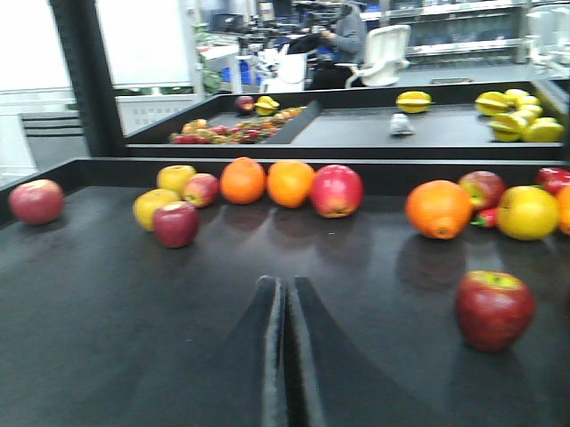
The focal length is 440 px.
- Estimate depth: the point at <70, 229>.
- ~882 millimetres
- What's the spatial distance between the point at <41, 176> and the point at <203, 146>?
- ~375 millimetres
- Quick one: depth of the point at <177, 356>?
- ~511 millimetres
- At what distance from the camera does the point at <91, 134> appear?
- ~1115 millimetres
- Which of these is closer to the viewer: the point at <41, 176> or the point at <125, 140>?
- the point at <41, 176>
